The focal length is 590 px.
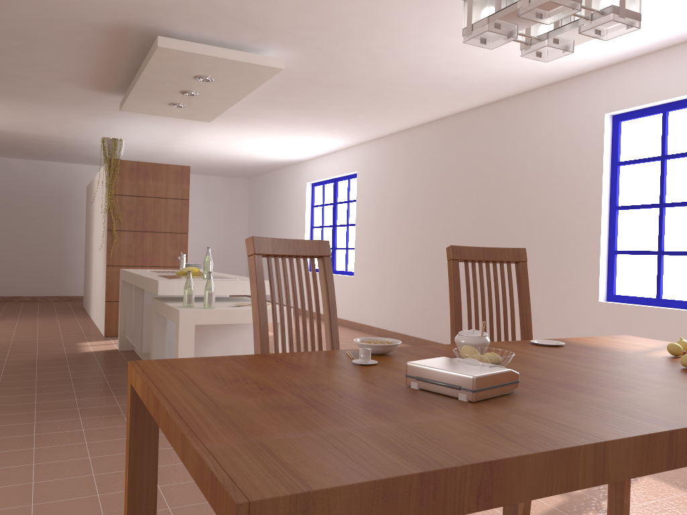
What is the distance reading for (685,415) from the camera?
1093mm

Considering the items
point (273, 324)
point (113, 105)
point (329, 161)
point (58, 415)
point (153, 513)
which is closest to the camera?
point (153, 513)

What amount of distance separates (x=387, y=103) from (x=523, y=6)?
4.56 meters

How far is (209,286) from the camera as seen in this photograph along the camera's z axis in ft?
12.3

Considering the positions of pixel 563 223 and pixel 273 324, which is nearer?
pixel 273 324

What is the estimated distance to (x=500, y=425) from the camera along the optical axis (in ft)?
3.25

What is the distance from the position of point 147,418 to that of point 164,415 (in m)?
0.45

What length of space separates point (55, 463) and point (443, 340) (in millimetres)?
4247

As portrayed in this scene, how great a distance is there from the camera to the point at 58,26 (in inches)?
159

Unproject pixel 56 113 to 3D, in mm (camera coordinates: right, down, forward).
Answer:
(-3241, -1623, 6708)

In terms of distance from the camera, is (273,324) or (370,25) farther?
(370,25)

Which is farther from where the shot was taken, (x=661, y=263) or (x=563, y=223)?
(x=563, y=223)

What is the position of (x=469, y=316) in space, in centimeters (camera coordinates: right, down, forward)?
(47, 22, 224)

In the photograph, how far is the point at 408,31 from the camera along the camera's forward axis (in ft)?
12.9

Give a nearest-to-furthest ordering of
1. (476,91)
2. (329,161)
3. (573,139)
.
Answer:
(573,139), (476,91), (329,161)

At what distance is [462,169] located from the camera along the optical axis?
605 centimetres

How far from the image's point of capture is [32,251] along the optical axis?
34.5 ft

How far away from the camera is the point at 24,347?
5.87 metres

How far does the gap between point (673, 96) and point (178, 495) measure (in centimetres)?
392

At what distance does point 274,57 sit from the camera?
4.54 meters

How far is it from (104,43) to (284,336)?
346 centimetres

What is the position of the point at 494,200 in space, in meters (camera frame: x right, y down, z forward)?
(1.42, -0.54, 5.62)

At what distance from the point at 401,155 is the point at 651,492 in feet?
16.5
